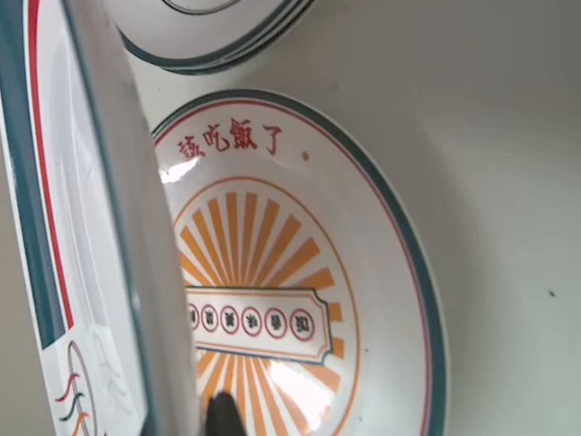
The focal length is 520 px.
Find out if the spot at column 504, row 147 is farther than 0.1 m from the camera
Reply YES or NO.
YES
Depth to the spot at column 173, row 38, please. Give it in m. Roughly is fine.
0.25 m
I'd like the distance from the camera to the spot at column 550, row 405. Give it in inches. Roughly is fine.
7 in
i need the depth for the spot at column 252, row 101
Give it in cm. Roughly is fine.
22 cm
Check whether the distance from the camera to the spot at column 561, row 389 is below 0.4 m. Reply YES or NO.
YES
